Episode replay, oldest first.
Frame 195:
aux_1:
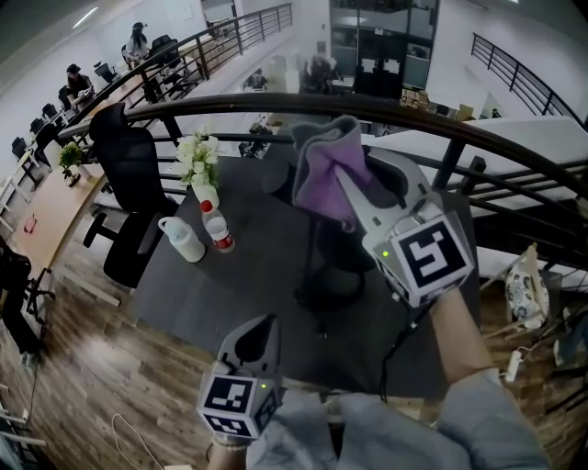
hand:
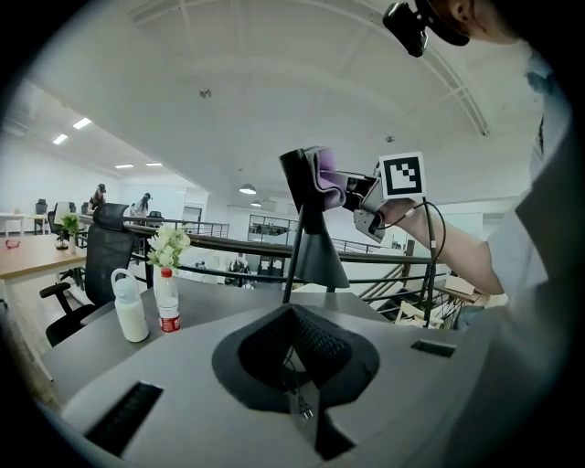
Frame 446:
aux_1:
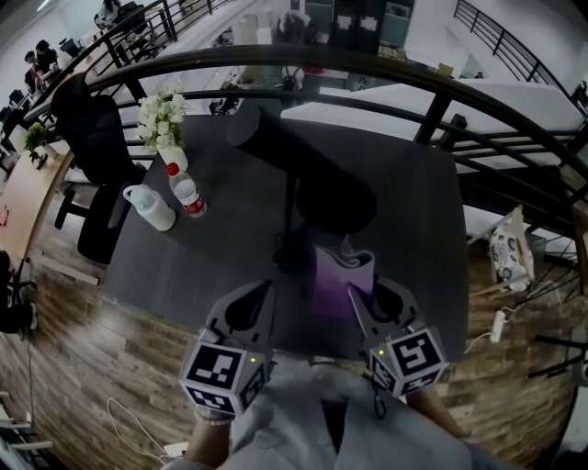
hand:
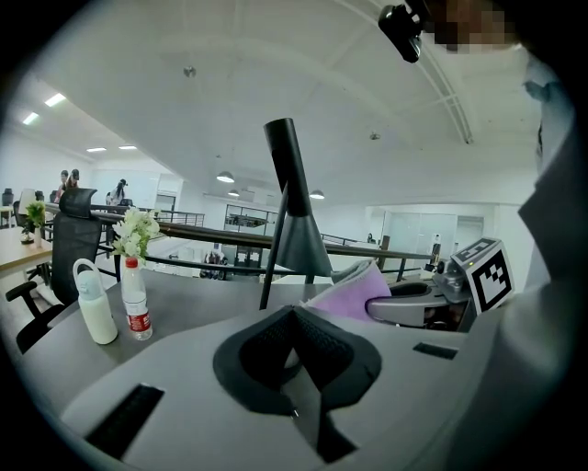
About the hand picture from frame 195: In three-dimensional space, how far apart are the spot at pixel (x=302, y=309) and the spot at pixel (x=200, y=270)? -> 38.0 in
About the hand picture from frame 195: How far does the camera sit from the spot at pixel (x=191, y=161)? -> 105.9 in
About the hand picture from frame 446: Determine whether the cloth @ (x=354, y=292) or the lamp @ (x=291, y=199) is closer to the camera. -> the cloth
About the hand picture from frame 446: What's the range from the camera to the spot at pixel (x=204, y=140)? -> 118.9 in
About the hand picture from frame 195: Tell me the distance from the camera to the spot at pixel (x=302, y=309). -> 3.8 in
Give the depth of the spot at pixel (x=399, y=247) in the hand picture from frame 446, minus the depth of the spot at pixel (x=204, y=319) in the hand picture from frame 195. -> 158.0 in
